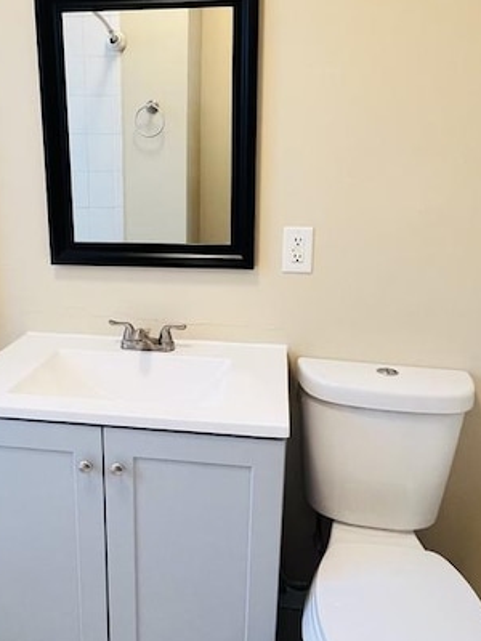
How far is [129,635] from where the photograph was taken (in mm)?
1315

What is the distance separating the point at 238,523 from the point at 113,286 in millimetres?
730

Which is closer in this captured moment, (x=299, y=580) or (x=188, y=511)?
(x=188, y=511)

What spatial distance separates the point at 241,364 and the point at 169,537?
444 mm

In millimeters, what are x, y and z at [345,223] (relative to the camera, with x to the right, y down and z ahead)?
(268, -257, 1467)

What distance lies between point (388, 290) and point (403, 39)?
0.62 metres

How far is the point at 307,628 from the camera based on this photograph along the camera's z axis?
47.5 inches

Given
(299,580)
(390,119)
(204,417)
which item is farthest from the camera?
(299,580)

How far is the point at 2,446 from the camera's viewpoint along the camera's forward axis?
121 cm

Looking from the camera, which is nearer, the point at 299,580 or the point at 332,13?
the point at 332,13

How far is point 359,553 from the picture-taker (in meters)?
1.37

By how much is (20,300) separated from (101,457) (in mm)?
648

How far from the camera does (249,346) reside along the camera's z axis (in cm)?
156

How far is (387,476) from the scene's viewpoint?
1.42 meters

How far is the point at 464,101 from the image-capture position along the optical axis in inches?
53.3

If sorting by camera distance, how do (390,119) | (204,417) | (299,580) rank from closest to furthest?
(204,417) < (390,119) < (299,580)

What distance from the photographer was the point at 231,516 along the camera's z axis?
121cm

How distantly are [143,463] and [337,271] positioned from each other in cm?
70

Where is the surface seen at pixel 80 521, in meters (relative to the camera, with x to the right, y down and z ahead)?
(-0.35, 0.43, 1.25)

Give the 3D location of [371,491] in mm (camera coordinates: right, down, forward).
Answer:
(315, 411, 1436)

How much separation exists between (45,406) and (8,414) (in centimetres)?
8

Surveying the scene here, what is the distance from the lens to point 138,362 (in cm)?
150
